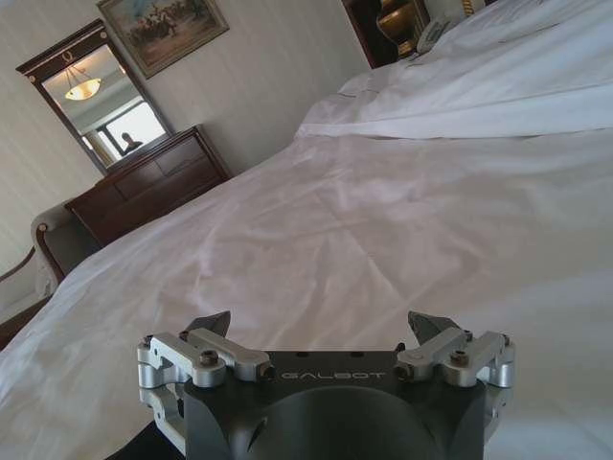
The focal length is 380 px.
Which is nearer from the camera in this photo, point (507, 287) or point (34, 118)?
point (507, 287)

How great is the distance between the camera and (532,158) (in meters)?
0.422

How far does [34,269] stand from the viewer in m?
3.235

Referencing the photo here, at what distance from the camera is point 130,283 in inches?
32.92

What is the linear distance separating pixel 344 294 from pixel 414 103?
1.434 ft

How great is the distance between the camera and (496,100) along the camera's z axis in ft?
1.653

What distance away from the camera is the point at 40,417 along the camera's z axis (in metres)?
0.498

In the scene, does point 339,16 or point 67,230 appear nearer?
point 67,230

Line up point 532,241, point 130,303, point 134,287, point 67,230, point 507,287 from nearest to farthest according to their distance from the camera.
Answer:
point 507,287, point 532,241, point 130,303, point 134,287, point 67,230

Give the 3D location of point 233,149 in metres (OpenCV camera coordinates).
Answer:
(-0.618, -0.749, 3.355)

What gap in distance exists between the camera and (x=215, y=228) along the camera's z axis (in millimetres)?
829

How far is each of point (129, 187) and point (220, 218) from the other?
228.1cm

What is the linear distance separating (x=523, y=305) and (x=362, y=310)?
5.95 inches

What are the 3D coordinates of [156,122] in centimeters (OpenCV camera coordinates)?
(-123.0, -94.2, 315.5)

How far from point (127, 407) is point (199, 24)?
10.684 ft

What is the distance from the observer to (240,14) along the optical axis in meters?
3.041

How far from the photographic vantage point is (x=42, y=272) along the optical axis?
290.7cm

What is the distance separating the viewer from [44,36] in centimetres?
286.0

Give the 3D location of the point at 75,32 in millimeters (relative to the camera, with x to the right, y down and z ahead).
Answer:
(-1754, -1559, 2871)

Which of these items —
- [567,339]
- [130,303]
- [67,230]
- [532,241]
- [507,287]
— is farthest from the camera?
[67,230]

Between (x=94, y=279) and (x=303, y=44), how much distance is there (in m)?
2.816

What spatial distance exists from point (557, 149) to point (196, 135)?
107.11 inches
